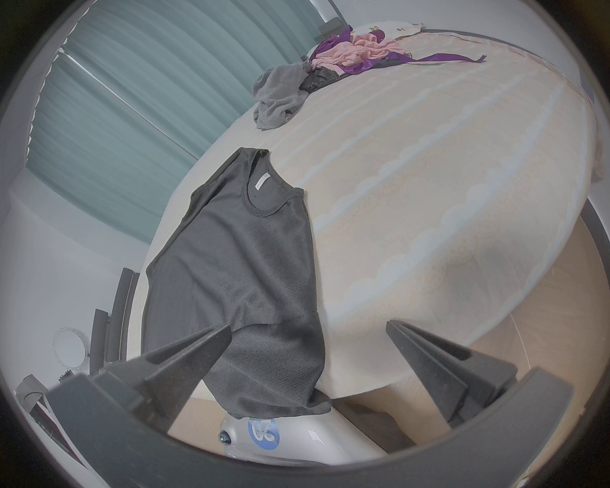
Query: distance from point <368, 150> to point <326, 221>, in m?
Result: 0.098
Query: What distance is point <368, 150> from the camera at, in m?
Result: 0.162
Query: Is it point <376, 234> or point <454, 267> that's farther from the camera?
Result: point <376, 234>
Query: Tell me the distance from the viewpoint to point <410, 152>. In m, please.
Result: 0.131
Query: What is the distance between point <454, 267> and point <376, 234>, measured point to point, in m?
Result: 0.060
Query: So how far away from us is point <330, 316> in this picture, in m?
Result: 0.116
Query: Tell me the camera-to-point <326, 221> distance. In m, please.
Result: 0.155
